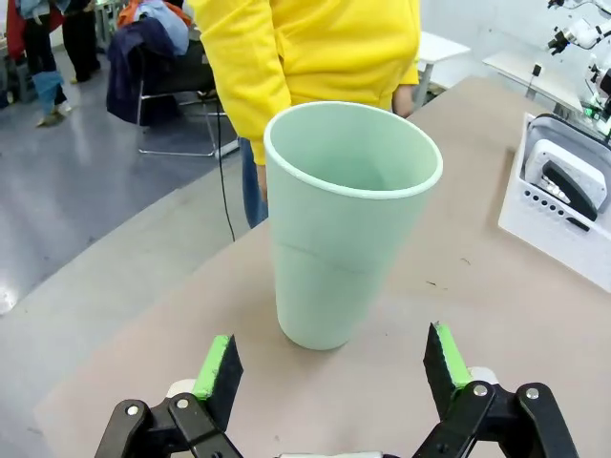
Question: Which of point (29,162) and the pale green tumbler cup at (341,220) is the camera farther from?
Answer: point (29,162)

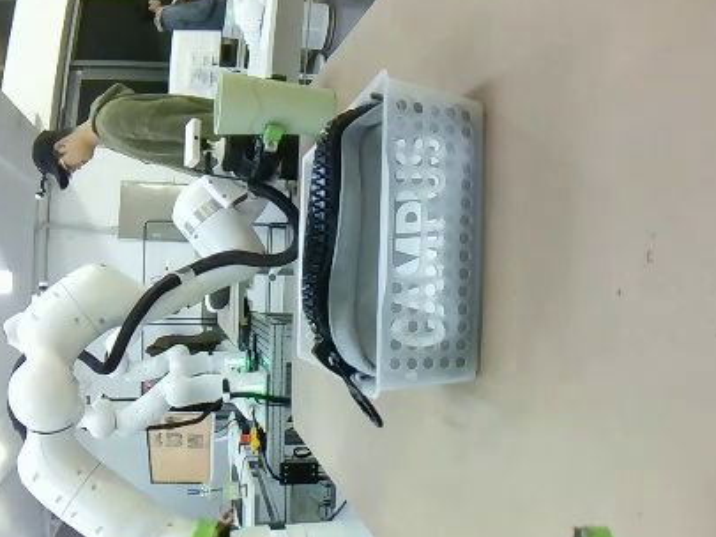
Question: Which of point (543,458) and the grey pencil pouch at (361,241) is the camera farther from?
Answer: grey pencil pouch at (361,241)

